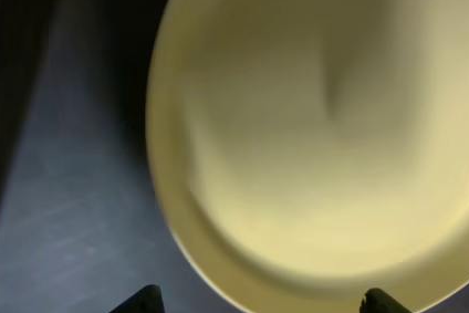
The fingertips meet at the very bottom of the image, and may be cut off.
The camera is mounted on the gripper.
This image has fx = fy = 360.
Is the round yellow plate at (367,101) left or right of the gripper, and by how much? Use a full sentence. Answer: The side-to-side move that centers the gripper on the round yellow plate is 1.7 inches right.
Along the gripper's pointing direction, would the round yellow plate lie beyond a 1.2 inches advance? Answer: yes
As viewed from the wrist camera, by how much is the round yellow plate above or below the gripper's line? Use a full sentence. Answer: On the wrist cam picture, the round yellow plate is away from where the fingers aim, vertically, by 1.4 inches up.
